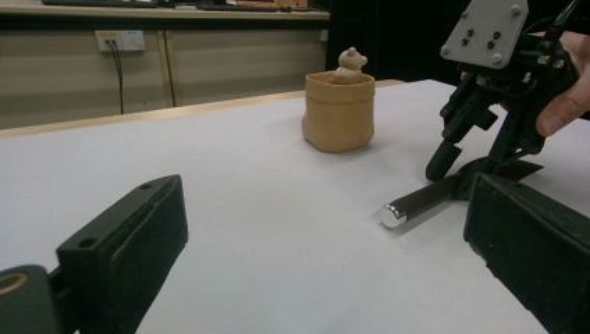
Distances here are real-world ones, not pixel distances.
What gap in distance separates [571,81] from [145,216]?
11.35 inches

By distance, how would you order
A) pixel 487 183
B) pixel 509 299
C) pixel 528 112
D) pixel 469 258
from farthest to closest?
pixel 528 112
pixel 469 258
pixel 509 299
pixel 487 183

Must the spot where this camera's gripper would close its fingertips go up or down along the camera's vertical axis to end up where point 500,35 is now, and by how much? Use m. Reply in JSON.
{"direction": "up", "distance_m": 0.096}

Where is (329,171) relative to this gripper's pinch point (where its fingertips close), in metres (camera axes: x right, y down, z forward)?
(0.024, -0.003, 0.192)

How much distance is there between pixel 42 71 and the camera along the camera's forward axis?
113.6 cm

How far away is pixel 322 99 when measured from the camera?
1.025 feet

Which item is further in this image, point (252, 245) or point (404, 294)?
point (252, 245)

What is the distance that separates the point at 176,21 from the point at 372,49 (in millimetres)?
871

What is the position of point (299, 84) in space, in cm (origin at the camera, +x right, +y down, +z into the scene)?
(2.6, -49.7, 180.5)

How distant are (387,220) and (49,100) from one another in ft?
4.752

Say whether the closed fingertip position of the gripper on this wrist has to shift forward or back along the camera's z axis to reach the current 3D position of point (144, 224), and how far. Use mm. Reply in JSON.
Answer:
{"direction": "back", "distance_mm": 45}

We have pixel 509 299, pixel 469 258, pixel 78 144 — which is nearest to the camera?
pixel 509 299

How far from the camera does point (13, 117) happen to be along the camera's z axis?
1.148 m

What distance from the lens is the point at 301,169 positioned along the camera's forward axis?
30.8cm

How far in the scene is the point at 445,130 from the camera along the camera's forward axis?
0.286 metres

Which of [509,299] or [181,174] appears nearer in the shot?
[509,299]

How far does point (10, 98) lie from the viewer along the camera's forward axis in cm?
112.1

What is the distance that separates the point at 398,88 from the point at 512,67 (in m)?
0.383

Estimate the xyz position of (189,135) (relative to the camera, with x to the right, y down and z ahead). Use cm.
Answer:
(-12.6, -3.8, 36.0)

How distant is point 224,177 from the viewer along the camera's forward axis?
287 millimetres

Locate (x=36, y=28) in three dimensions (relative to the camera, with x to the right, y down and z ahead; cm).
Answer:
(-92.3, -49.6, 107.1)

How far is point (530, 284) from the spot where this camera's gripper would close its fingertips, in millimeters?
66

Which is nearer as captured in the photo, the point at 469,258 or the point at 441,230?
the point at 469,258

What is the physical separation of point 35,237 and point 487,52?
33.9cm

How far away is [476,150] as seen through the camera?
1.204 ft

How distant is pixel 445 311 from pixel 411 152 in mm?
213

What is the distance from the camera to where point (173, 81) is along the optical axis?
4.668 ft
